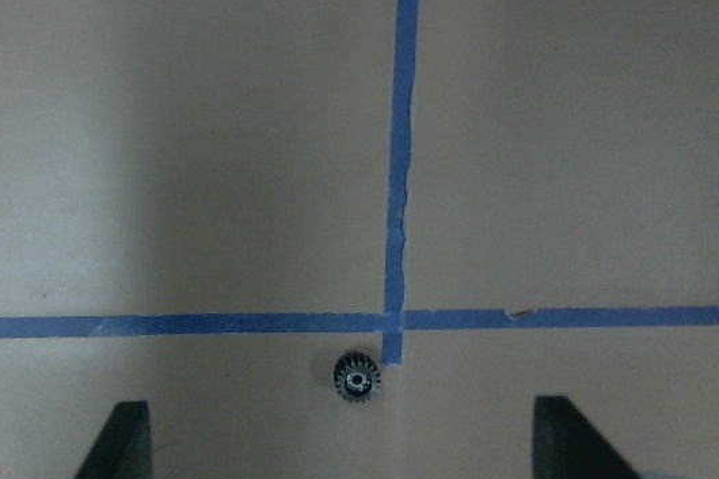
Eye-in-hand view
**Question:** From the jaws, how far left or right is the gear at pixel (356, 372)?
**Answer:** Right: 1.9 cm.

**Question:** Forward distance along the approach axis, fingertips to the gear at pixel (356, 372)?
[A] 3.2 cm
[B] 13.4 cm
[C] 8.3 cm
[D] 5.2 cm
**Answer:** [B] 13.4 cm

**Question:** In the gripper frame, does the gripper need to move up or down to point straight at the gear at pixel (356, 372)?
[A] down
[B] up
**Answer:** [A] down

